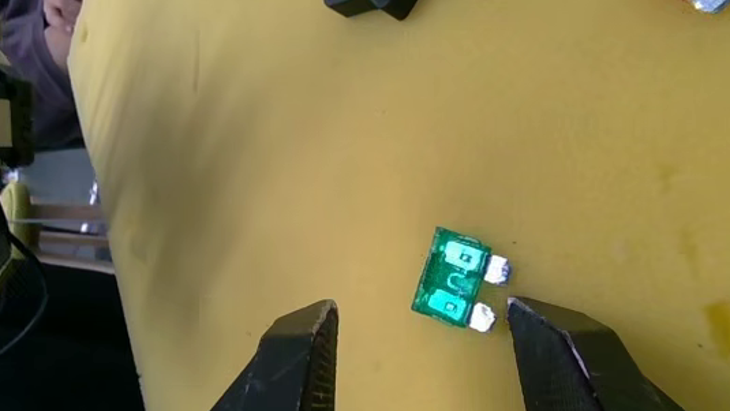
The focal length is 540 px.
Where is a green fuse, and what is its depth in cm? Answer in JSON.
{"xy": [453, 280], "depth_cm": 11.6}
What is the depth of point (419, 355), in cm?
12.3
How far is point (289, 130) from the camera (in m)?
0.178
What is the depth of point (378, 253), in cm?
13.8
